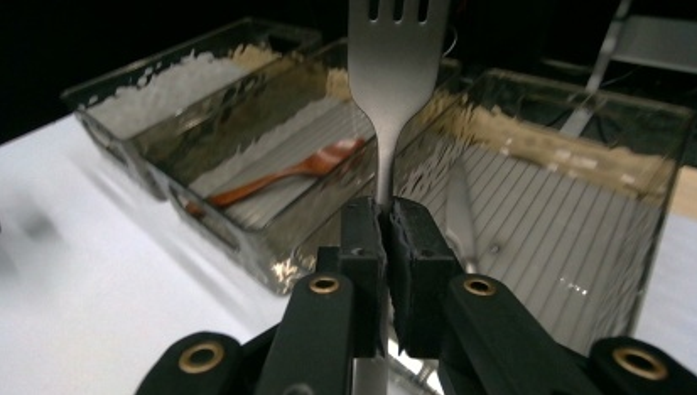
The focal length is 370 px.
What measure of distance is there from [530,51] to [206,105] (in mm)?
1332

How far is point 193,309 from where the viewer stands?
0.27 metres

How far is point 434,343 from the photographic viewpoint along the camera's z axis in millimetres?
74

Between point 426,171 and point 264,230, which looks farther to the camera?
point 426,171

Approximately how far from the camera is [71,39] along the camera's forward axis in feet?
1.76

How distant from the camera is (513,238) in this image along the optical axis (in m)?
0.29

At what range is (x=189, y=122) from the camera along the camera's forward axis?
0.35 meters

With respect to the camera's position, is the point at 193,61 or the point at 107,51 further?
the point at 107,51

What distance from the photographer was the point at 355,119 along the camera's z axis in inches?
17.18

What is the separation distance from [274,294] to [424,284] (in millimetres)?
220

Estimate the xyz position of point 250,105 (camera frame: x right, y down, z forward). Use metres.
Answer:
(-0.101, -0.095, 0.379)

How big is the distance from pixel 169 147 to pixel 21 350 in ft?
0.62

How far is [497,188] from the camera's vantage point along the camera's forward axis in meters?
0.33

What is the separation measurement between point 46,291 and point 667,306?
0.46 metres

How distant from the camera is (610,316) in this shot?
19.8 centimetres

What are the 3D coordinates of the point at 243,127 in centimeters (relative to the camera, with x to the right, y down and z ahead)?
(-10.8, -7.2, 37.8)

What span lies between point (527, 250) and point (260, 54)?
45.1 cm

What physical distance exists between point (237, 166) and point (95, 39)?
389 millimetres

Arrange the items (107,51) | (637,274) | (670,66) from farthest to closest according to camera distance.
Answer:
(670,66) → (107,51) → (637,274)

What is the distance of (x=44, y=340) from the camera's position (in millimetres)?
267

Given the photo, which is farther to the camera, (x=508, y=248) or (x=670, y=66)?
(x=670, y=66)

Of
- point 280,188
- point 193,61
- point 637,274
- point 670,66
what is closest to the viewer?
point 637,274

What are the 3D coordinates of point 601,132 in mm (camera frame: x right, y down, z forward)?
(208, -53, 303)
